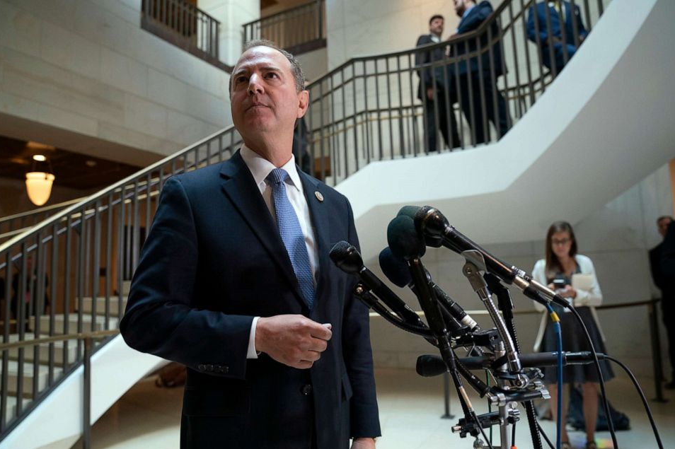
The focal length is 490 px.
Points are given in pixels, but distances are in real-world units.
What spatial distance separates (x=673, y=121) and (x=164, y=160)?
4.11m

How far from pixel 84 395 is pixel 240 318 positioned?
3.08 meters

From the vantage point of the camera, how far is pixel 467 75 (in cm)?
464

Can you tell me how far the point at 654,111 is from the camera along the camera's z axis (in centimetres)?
344

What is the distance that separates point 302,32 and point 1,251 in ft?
27.9

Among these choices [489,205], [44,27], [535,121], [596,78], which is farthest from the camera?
[44,27]

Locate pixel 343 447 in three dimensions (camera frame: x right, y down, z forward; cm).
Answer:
(1, 48, 107)

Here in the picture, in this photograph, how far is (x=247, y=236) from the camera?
3.40ft

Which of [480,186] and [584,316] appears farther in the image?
[480,186]

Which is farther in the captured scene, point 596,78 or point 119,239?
point 119,239

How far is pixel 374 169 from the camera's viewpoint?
480cm

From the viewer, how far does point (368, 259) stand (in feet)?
19.1

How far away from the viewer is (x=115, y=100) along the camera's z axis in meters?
6.63

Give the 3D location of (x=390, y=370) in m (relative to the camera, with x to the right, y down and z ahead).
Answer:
(0.74, 2.01, 6.77)

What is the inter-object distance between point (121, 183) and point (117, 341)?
125cm

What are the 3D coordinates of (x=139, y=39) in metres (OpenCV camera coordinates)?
(-2.88, -2.69, 7.12)

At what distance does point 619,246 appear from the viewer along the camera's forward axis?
589 centimetres

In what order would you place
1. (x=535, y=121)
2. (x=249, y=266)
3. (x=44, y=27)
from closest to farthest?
(x=249, y=266) < (x=535, y=121) < (x=44, y=27)

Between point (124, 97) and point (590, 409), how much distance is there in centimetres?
651

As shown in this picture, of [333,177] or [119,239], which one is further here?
[333,177]

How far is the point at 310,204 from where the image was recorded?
3.91ft

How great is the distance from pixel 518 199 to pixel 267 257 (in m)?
3.86

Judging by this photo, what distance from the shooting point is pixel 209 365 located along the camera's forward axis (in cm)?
92
